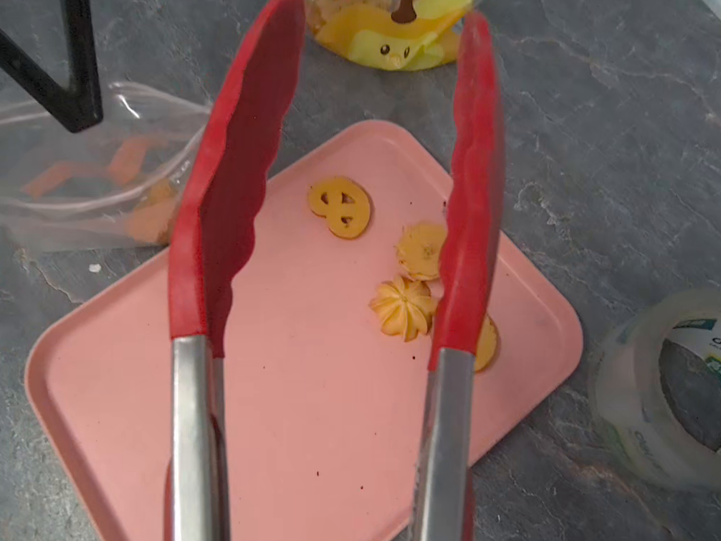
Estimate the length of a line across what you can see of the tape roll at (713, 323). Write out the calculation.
Actual span ≈ 10.3 cm
Edge pixels: (707, 290), (707, 488)
Span in the image = 488 - 290 = 198 px
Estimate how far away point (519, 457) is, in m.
0.294
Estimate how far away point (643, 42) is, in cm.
40.4
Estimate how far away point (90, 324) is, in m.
0.318
